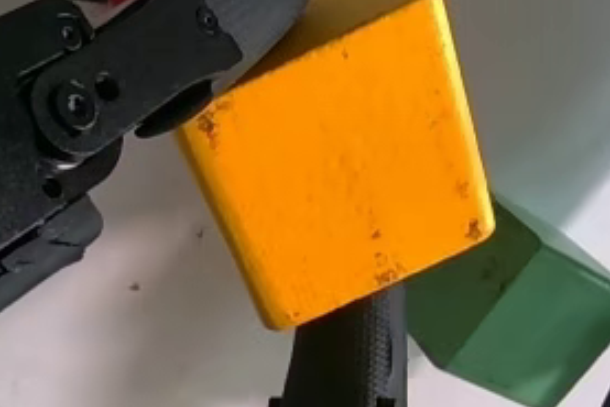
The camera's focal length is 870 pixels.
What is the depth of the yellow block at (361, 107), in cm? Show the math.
Real size ≈ 4.2 cm
Opposite edges: (199, 182), (457, 63)
Size in the image = sqrt((457 - 199)^2 + (182 - 63)^2) = 284 px
Distance from the camera = focal length * real size / size in the image = 870 * 4.2 / 284 = 12.9 cm
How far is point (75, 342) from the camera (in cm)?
26.6
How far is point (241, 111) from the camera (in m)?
0.127
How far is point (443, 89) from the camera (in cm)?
12.9
